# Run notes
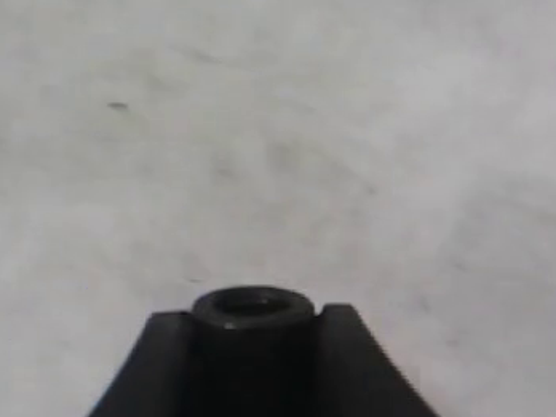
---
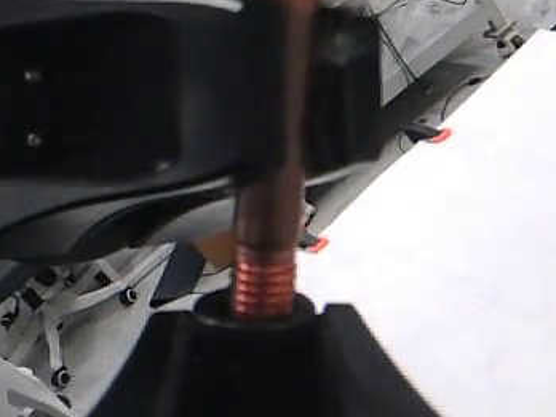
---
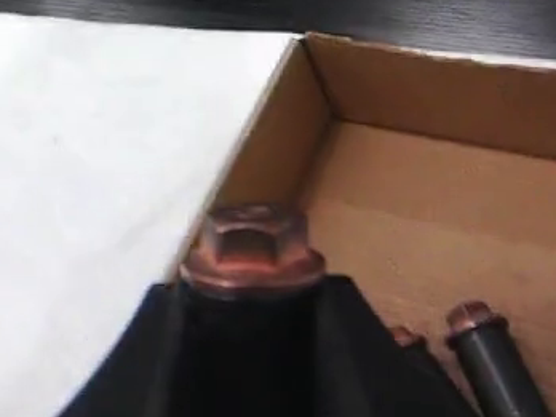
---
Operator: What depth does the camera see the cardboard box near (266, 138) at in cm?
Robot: 30.0
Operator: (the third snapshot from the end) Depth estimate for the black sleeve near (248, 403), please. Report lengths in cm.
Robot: 10.5
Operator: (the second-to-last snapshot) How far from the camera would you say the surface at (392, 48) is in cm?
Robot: 226.6
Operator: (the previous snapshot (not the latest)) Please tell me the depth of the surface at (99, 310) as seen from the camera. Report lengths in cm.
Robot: 253.6
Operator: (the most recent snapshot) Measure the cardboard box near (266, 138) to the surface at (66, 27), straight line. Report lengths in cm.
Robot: 17.1
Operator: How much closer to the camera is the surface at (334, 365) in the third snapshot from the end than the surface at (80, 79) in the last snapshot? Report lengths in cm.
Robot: 28.9
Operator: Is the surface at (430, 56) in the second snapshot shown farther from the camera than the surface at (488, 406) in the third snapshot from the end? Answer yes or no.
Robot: yes
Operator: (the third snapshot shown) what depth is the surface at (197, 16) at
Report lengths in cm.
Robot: 39.9
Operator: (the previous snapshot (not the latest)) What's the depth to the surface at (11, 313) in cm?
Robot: 279.3
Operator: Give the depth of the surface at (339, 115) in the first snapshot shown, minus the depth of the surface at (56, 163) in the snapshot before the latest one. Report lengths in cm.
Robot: 11.4
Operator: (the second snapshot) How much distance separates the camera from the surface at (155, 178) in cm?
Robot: 12.1
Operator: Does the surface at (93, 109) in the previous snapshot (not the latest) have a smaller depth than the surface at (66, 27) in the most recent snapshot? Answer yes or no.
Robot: yes
